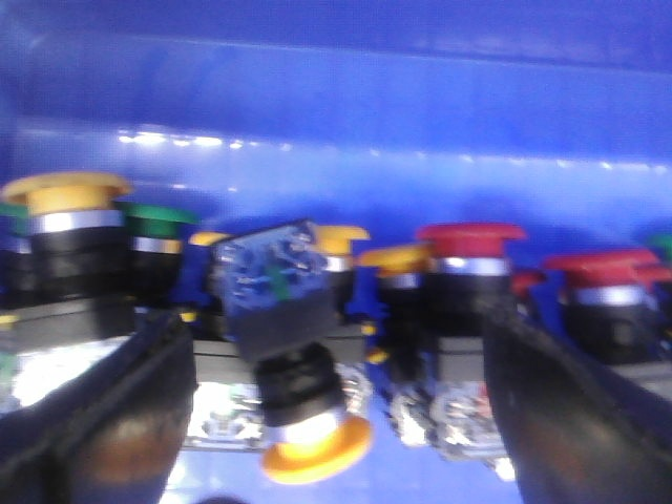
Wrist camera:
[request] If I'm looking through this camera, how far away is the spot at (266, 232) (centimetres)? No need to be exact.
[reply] It's 16cm away.
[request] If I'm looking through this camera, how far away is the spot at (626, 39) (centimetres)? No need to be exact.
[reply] It's 22cm away.
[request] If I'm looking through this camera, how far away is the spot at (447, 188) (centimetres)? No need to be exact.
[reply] It's 23cm away.
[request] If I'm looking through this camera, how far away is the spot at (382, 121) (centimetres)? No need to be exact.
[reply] It's 23cm away.
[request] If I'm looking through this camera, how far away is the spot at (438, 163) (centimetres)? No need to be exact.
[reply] It's 23cm away.
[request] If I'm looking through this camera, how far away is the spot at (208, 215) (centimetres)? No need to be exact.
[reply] It's 22cm away.
